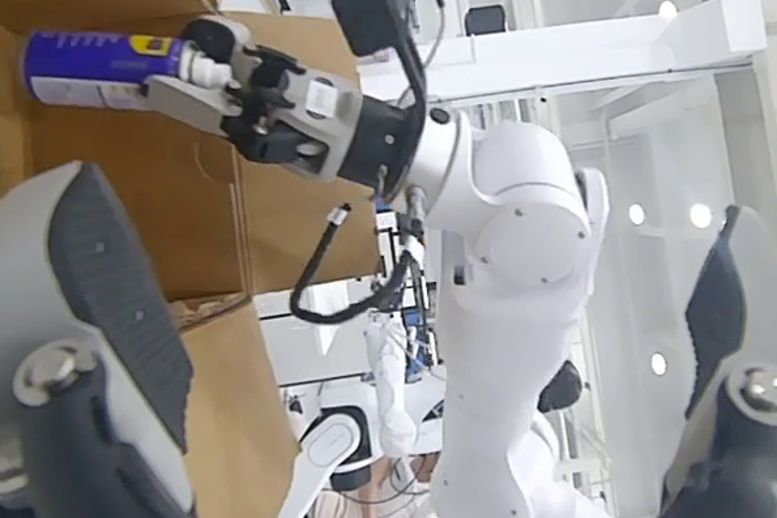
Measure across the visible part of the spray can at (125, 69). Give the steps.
True span ≈ 4.6 cm
Endpoints: (123, 109), (128, 35)
Apparent span = √((128 − 123)² + (109 − 35)²) = 74 px
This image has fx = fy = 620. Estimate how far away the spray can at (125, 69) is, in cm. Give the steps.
Distance = focal length × true span / apparent span = 620 × 4.6 / 74 = 38.5 cm
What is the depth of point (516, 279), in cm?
41.7
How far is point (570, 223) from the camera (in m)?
0.395
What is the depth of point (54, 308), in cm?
8.6
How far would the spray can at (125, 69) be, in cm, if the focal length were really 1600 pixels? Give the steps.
Distance = focal length × true span / apparent span = 1600 × 4.6 / 74 = 99.5 cm
